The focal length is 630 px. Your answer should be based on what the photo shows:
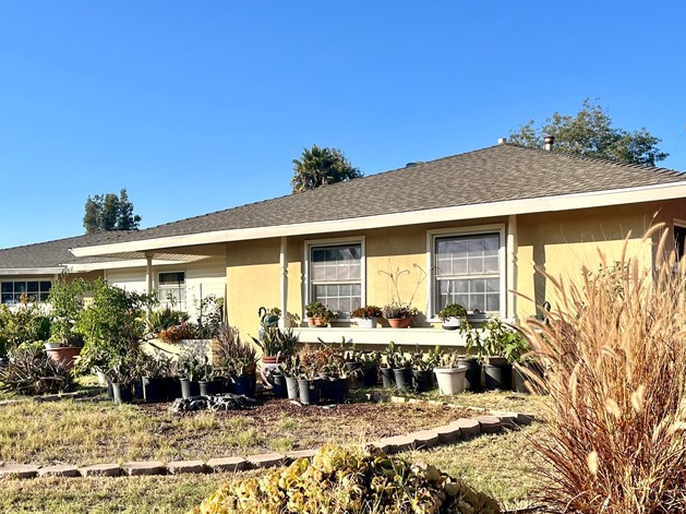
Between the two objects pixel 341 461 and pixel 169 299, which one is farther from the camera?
pixel 169 299

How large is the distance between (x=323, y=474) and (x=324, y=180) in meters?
29.1

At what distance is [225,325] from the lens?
1146 centimetres

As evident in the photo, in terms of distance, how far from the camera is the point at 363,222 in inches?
407

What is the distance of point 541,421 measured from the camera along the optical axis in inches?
99.5

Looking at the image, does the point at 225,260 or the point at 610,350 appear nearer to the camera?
the point at 610,350

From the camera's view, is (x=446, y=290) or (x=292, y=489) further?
(x=446, y=290)

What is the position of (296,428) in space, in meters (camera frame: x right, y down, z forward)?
(-0.48, 1.80, 6.56)

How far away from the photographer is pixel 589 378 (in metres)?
2.23

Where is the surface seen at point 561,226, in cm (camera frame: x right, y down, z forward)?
(316, -43, 891)

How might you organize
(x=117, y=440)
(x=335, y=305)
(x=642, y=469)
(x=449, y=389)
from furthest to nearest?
(x=335, y=305) > (x=449, y=389) > (x=117, y=440) > (x=642, y=469)

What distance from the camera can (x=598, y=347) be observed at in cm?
224

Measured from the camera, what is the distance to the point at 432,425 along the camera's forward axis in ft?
21.1

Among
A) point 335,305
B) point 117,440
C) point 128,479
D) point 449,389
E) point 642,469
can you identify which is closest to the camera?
point 642,469

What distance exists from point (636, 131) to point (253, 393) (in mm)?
30372

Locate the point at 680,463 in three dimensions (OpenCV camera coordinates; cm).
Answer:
(116, 71, 204)

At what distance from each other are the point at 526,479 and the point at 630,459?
2.29 meters

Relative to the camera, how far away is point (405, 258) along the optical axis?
1046 cm

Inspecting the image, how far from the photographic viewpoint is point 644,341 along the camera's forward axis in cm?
213

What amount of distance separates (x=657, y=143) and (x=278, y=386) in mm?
30493

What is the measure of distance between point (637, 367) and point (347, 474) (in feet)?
3.58

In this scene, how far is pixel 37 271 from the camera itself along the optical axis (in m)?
21.8

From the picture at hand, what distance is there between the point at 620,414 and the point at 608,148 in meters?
33.8
